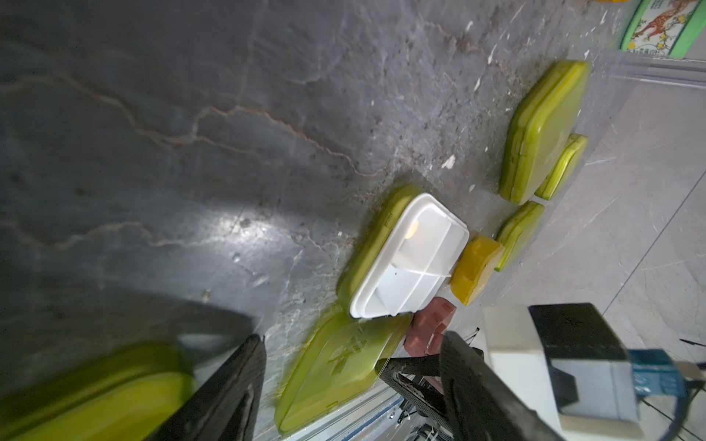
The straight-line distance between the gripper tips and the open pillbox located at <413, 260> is 5 centimetres.
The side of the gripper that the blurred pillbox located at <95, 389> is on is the left.
